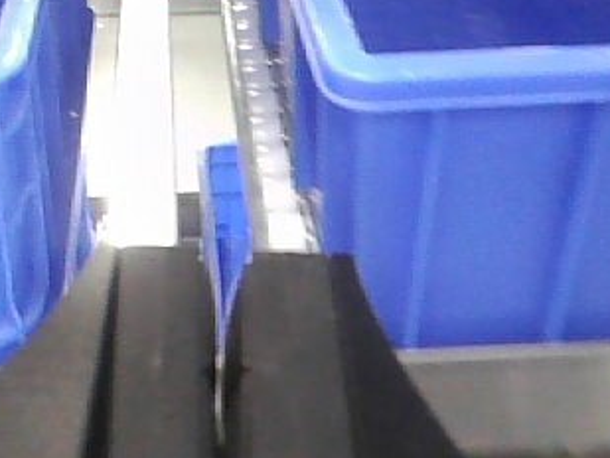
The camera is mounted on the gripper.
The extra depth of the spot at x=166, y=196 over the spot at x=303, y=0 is 9.8 cm.
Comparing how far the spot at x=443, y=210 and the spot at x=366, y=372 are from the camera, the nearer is the spot at x=366, y=372.
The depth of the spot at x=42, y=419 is 8.4 cm.
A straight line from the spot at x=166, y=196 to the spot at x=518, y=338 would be 19.0 cm long.
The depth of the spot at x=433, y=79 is 37.6 cm.
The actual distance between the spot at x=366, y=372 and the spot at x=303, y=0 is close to 34.8 cm.
